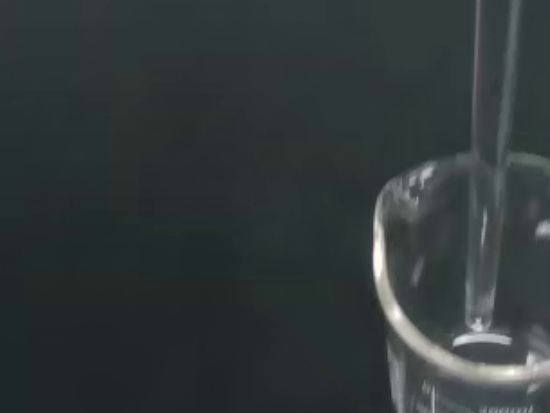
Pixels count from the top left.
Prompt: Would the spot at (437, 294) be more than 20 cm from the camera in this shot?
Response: Yes

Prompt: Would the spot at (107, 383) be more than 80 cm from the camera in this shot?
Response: No

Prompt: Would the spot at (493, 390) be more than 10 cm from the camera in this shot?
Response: Yes

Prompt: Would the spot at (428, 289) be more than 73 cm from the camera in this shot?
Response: No

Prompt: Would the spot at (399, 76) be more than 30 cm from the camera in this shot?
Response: Yes

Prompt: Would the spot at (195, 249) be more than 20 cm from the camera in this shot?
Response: Yes

